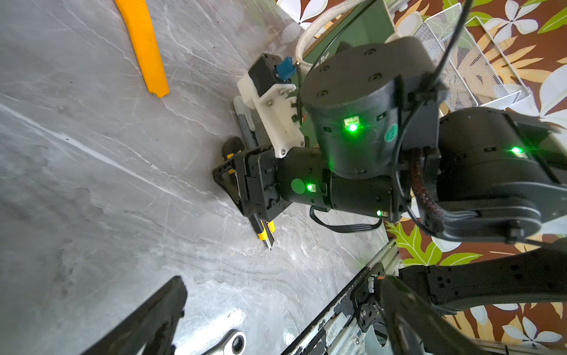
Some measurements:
<question>In a straight line, how far is the yellow ribbed plastic handle at [144, 45] from the fingertips? Roughly is fine.</question>
<answer>roughly 29 centimeters</answer>
